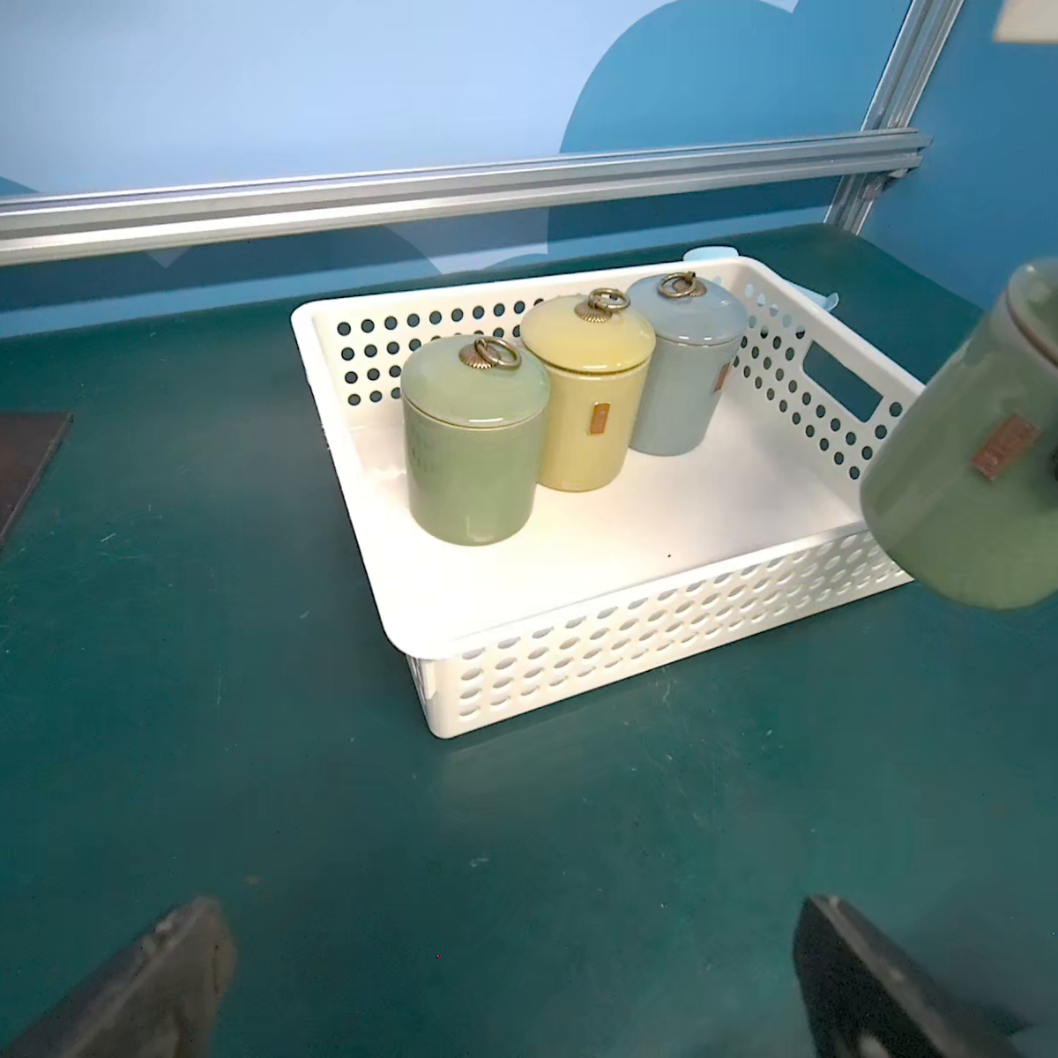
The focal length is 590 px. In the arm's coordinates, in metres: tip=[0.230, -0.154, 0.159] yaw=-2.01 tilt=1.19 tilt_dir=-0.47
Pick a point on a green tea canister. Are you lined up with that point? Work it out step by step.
Green tea canister: at (1008, 438)
Where the gripper would land if lowered straight down: (482, 1031)
Error right in the picture: about 0.147 m
Error up in the picture: about 0.121 m
Picture right, in the arm's axes = (cos(yaw), sin(yaw)) = (cos(-2.01), sin(-2.01)) = (-0.425, -0.905)
Picture up, in the arm's axes = (-sin(yaw), cos(yaw)) = (0.905, -0.425)
Move = error right * picture right + error up * picture up = 0.147 * (-0.425, -0.905) + 0.121 * (0.905, -0.425) = (0.047, -0.184) m
Target = tip + move = (0.230, -0.154) + (0.047, -0.184) = (0.277, -0.338) m
Distance to move = sqrt(0.047^2 + (-0.184)^2) = 0.190 m
Lined up (within 0.02 m)? 0.190 >= 0.02, so no
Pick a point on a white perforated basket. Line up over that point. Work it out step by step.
White perforated basket: at (597, 641)
Where the gripper would land if lowered straight down: (482, 1031)
Error right in the picture: about 0.044 m
Error up in the picture: about 0.126 m
Picture right, in the arm's axes = (cos(yaw), sin(yaw)) = (cos(-2.01), sin(-2.01)) = (-0.425, -0.905)
Picture up, in the arm's axes = (-sin(yaw), cos(yaw)) = (0.905, -0.425)
Move = error right * picture right + error up * picture up = 0.044 * (-0.425, -0.905) + 0.126 * (0.905, -0.425) = (0.095, -0.093) m
Target = tip + move = (0.230, -0.154) + (0.095, -0.093) = (0.325, -0.247) m
Distance to move = sqrt(0.095^2 + (-0.093)^2) = 0.133 m
Lined up to begin with (within 0.02 m)? 0.133 >= 0.02, so no
